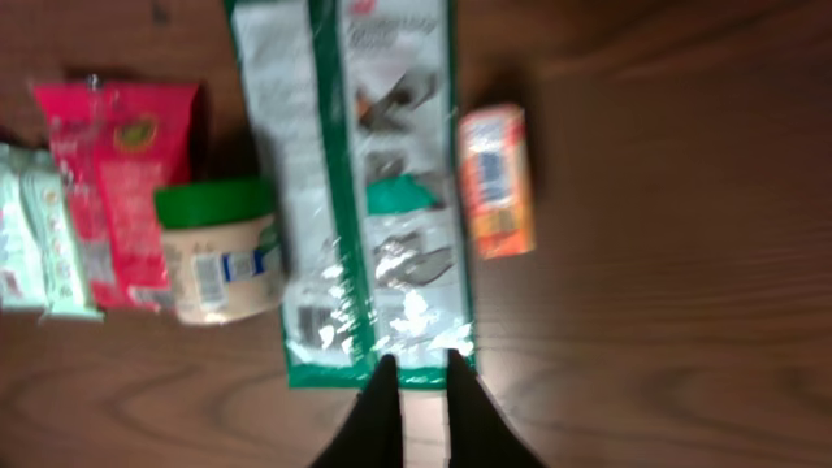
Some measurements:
1. gripper pushed 0.063 m where it points... still short of the orange packet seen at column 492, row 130? (Y/N)
Y
2. Relative to the hand, does the red snack pouch seen at column 120, row 122 fall on the left or right?
Left
3. how far forward must the claw go to be level with the red snack pouch seen at column 120, row 122
(in m)
0.206 m
4. In the picture from the camera on the wrist, what's the up/down difference between the red snack pouch seen at column 120, row 122 and the gripper's direction line in m?
Up by 0.022 m
5. To point the jaws dead-on at the orange packet, how much should they move horizontally and vertically in the end effector's frame in m?
Right by 0.038 m; up by 0.031 m
